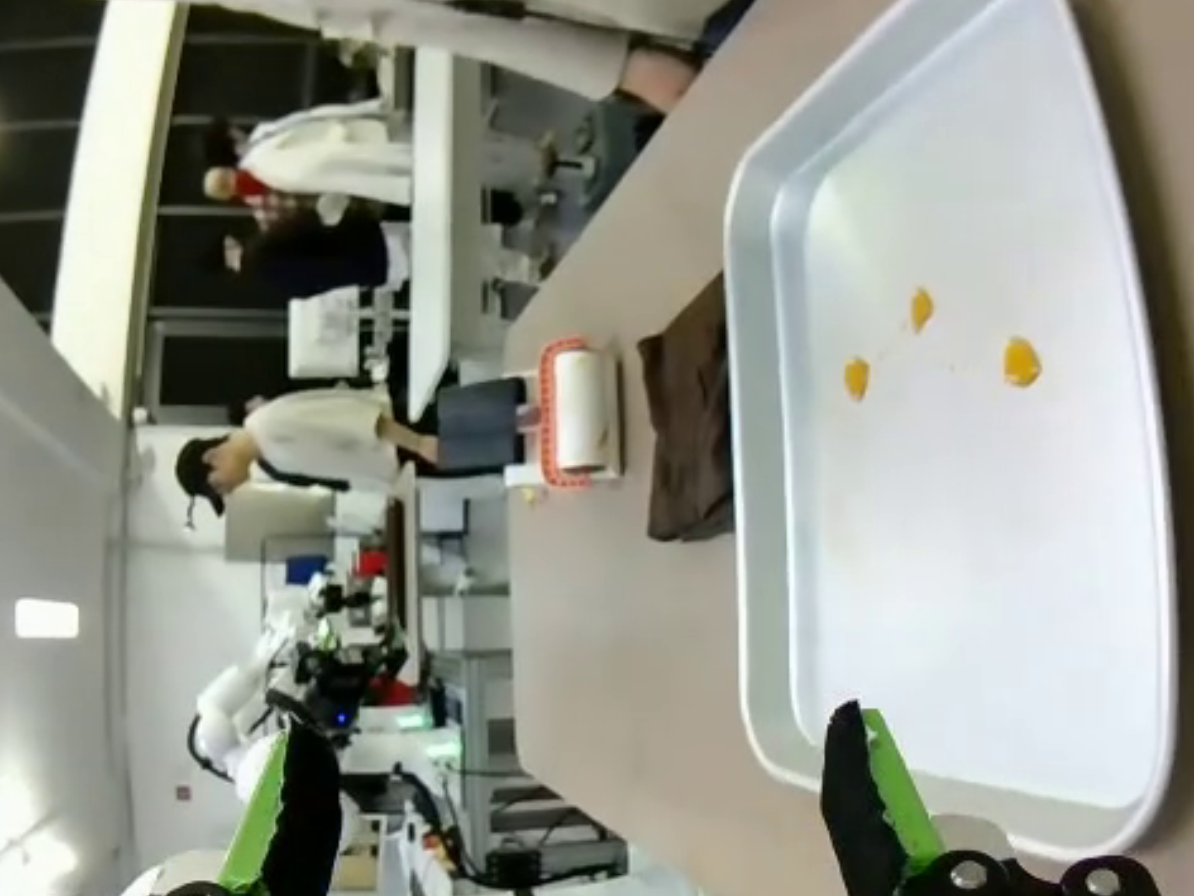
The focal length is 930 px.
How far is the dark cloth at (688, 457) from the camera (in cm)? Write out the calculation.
Actual span ≈ 16.5 cm
Edge pixels: (681, 312), (693, 539)
Apparent span = √((693 − 681)² + (539 − 312)²) = 227 px
Depth = focal length × actual span / apparent span = 930 × 16.5 / 227 = 67.6 cm
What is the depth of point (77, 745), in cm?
424.7
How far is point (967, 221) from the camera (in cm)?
36.9
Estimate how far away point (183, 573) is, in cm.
538.0
